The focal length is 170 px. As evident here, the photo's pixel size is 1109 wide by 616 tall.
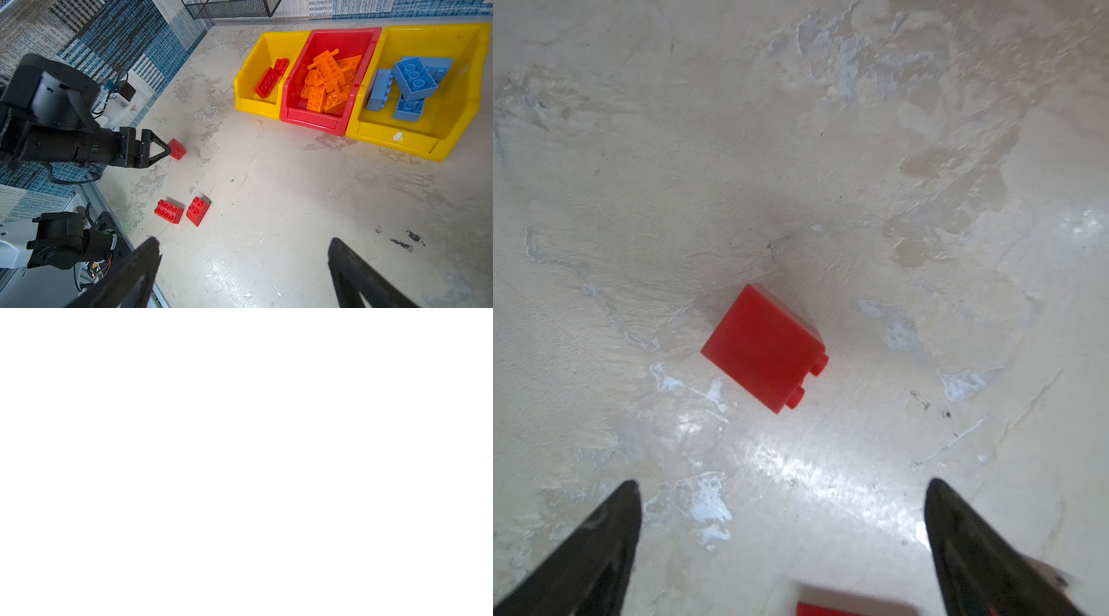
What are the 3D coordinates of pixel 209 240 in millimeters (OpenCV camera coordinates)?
(-66, 163, 339)

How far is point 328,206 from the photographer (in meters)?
0.285

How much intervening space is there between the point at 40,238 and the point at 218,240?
12.32 inches

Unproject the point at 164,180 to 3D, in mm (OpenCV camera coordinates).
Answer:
(-208, 70, 456)

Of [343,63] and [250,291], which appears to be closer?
[250,291]

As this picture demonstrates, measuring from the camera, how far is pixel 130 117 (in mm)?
660

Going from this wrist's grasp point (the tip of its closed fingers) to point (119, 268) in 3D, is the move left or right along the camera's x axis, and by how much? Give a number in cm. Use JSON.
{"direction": "left", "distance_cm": 5.0}

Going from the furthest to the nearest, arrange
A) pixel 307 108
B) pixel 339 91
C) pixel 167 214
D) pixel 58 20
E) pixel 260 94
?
pixel 58 20, pixel 260 94, pixel 167 214, pixel 307 108, pixel 339 91

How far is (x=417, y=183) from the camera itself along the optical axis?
0.253 meters

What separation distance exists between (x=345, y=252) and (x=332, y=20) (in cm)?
59.0

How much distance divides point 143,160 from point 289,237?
0.285 metres

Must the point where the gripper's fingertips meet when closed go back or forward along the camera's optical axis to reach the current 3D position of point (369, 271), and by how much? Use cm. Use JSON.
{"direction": "back", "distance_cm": 2.5}

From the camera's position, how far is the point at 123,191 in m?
0.502

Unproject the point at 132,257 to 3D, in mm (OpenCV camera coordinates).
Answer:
(-49, 44, 77)

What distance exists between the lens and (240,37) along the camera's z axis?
0.596m

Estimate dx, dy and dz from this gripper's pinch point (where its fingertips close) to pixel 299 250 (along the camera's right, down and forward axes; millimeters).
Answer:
(90, 96, 181)

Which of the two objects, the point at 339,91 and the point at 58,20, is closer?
the point at 339,91

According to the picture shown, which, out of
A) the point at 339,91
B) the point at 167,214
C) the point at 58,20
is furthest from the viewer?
the point at 58,20

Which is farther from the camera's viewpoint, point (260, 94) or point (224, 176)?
point (260, 94)

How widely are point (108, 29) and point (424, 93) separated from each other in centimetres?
78.3

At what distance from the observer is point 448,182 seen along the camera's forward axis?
0.240 metres

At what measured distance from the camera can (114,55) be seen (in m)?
0.560

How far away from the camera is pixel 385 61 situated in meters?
0.320

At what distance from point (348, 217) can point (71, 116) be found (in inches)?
15.91

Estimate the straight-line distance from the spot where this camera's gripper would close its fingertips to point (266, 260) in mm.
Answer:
229

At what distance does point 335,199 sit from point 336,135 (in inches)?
3.95

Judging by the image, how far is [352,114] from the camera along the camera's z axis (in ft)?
0.892
